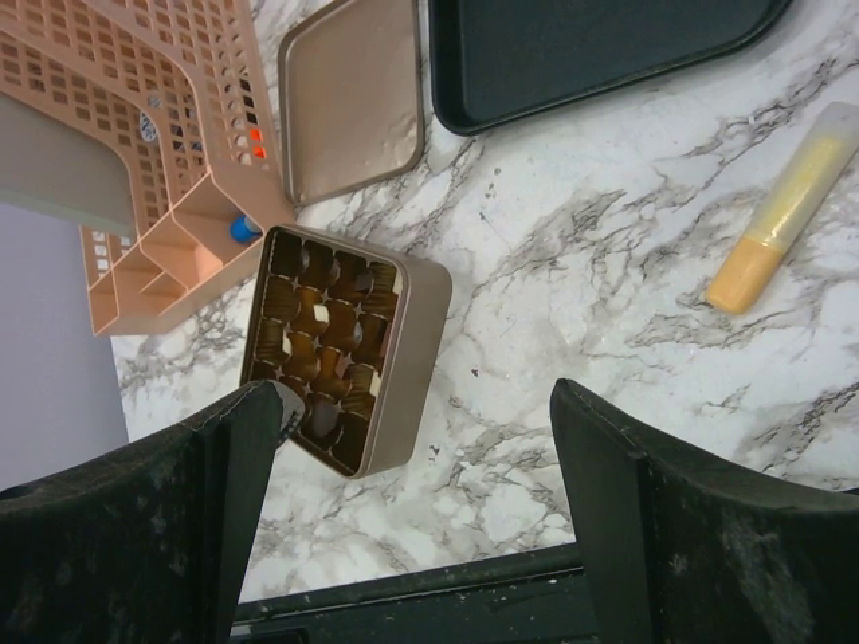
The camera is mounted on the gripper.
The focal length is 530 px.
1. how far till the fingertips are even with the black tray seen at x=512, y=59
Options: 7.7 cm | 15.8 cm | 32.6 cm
32.6 cm
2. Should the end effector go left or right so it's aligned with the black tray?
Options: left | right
right
